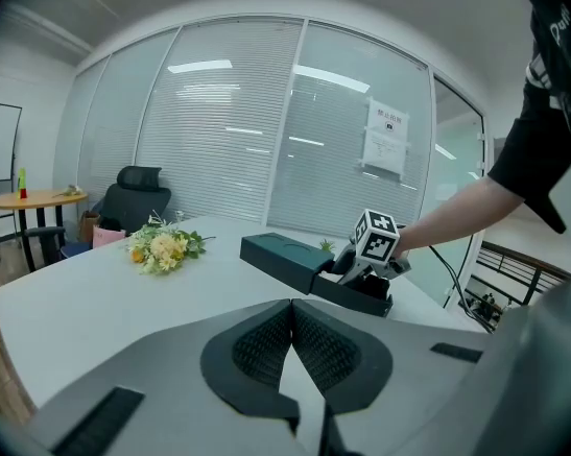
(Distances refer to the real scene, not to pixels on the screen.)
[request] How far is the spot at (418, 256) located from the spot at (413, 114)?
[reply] roughly 1.364 m
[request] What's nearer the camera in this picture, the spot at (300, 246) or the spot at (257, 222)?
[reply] It's the spot at (300, 246).
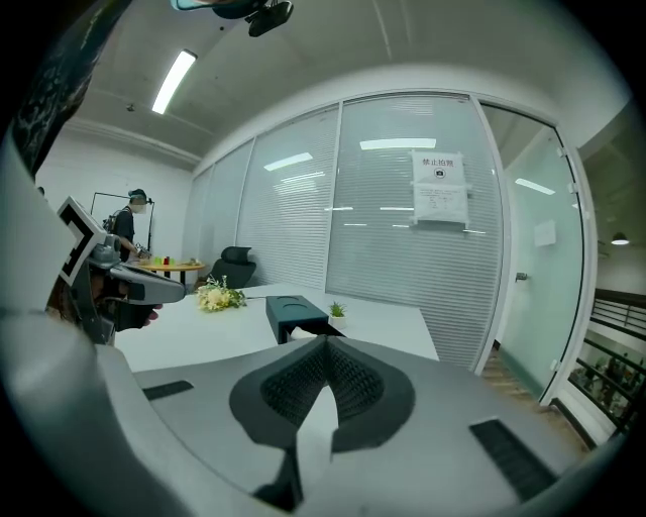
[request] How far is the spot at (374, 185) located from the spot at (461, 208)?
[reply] roughly 0.559 m
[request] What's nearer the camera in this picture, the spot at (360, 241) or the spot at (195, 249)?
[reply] It's the spot at (360, 241).
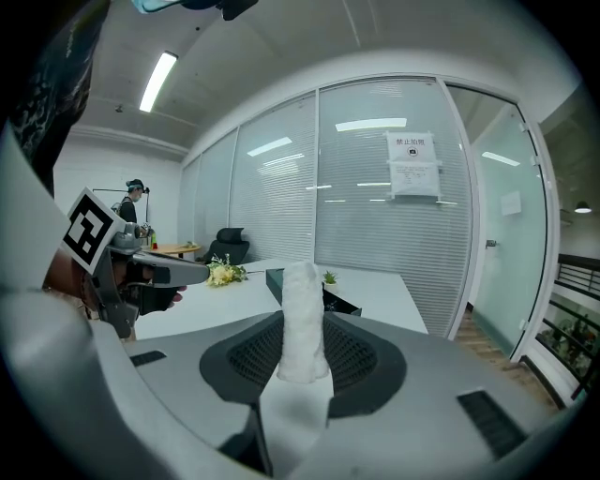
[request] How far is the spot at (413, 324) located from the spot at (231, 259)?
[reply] roughly 1.378 m
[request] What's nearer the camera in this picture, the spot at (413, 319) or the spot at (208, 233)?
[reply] It's the spot at (413, 319).
